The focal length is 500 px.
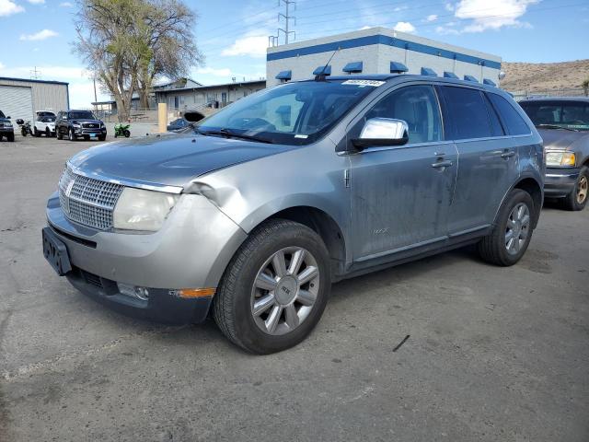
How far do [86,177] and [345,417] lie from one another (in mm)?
1966

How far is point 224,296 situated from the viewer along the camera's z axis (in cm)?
273

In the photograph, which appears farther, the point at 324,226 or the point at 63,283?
the point at 63,283

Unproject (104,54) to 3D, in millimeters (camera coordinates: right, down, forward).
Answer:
(-18742, -16382, 49469)

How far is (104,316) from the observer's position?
3482 millimetres

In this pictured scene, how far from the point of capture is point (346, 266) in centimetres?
336

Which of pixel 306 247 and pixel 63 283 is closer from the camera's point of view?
pixel 306 247

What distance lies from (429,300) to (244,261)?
6.22 feet

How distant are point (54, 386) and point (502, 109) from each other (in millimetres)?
4378

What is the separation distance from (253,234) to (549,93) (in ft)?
119

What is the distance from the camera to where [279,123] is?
3.63 m

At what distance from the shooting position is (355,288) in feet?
13.8

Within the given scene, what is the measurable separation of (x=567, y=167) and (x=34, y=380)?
7.90 meters

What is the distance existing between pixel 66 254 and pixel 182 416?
1211mm

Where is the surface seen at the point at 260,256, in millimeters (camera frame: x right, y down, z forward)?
(-185, 195, 2760)

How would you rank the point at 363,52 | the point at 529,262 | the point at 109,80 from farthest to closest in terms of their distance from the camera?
the point at 109,80
the point at 363,52
the point at 529,262

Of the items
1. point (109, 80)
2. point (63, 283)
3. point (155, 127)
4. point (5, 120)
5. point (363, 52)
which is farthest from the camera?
point (109, 80)

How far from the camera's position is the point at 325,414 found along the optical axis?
243 centimetres

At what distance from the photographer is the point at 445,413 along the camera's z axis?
2467 millimetres

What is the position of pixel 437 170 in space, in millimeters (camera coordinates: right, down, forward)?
(1095, -384, 3838)

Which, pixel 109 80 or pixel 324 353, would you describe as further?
pixel 109 80

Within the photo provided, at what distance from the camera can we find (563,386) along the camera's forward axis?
2.76 m

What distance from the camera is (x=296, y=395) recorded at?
2.59 m
